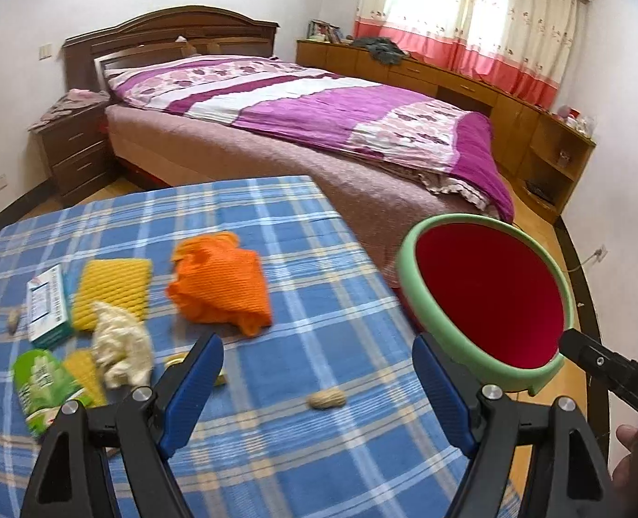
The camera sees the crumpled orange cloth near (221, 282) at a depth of 0.207 metres.
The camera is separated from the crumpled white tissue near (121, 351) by 0.157 metres.
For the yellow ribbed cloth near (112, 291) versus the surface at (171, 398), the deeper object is the yellow ribbed cloth near (112, 291).
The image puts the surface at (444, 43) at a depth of 2.201 metres.
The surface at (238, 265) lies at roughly 0.221 metres from the camera.
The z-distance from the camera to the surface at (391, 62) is 2.344 metres.
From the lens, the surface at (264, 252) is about 0.300 metres away.
